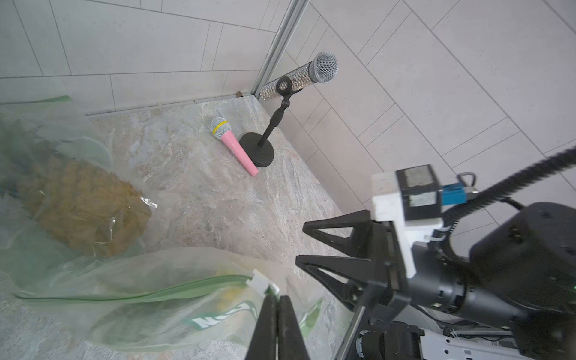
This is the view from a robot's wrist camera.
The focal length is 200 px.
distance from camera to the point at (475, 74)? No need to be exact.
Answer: 17 inches.
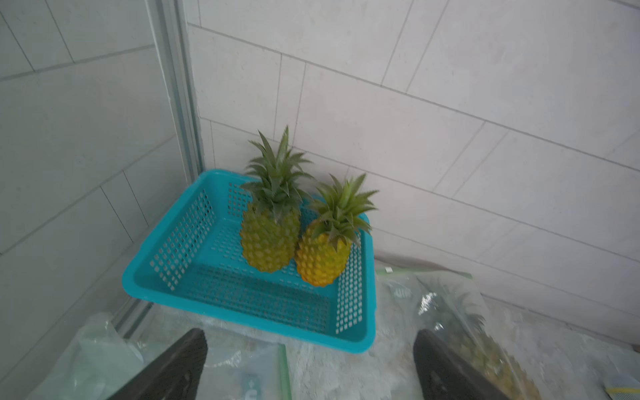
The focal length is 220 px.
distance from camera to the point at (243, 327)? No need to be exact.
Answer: 14 inches.
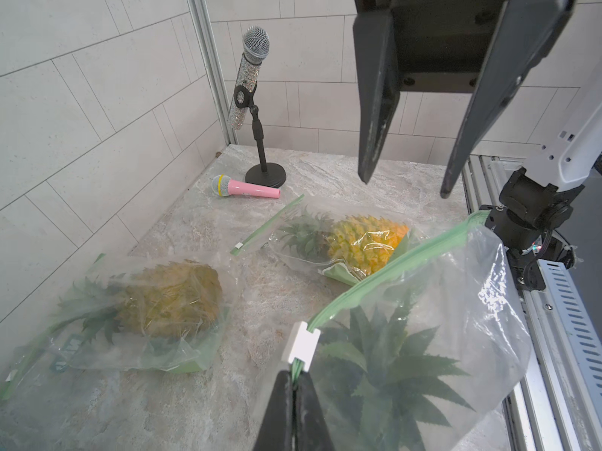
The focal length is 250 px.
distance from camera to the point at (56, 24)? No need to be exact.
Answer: 16 inches.
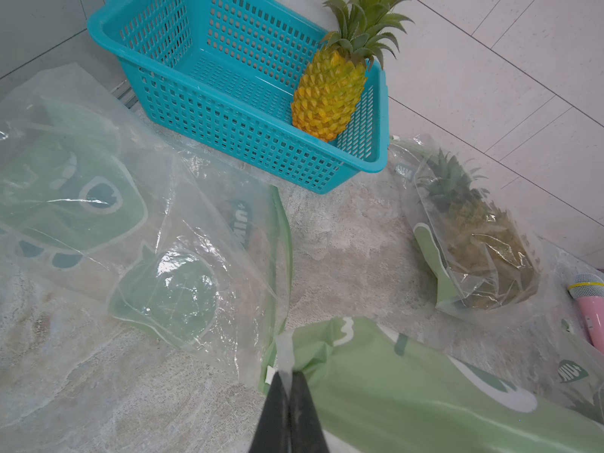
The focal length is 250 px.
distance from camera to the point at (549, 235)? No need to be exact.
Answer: 25 inches.
